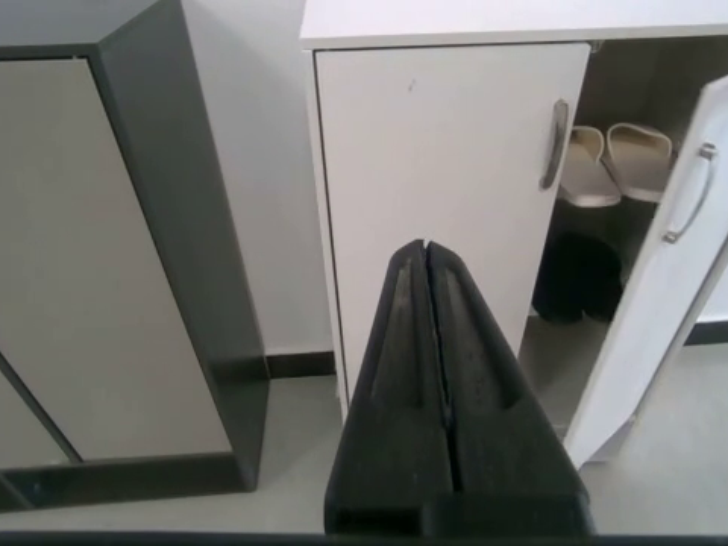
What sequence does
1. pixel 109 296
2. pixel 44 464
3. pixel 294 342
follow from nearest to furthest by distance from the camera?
pixel 109 296
pixel 44 464
pixel 294 342

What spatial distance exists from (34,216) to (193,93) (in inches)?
9.53

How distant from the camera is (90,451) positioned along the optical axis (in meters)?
0.702

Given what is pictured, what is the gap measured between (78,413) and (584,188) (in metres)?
0.684

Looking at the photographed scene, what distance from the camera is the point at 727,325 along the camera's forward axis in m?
0.985

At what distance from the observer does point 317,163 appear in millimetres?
439

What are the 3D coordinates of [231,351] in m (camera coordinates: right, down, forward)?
(-0.191, 0.113, 0.721)

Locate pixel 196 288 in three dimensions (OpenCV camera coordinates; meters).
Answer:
(-0.196, 0.019, 0.587)

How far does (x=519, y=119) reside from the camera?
0.423 m

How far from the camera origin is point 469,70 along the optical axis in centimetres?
39.4

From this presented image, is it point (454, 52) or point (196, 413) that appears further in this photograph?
point (196, 413)

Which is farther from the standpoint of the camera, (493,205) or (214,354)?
(214,354)

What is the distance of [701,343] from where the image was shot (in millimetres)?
987

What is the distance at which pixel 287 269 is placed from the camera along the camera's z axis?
0.830 meters

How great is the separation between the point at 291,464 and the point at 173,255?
47.4cm

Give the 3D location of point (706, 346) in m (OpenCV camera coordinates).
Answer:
(0.706, 0.152, 0.982)

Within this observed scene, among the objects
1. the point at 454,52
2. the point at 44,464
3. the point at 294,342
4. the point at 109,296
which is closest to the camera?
the point at 454,52

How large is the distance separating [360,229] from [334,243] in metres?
0.032

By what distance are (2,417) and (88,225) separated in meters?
0.346

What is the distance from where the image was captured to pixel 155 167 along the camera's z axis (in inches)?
18.97

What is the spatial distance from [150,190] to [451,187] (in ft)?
0.916

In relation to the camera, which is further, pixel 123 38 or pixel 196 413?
pixel 196 413

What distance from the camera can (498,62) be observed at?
0.391 meters
